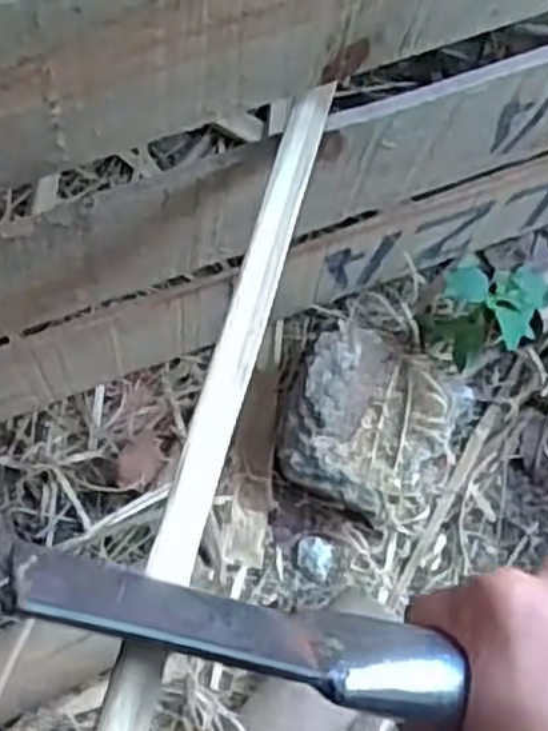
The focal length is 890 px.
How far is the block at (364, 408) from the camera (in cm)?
51.5
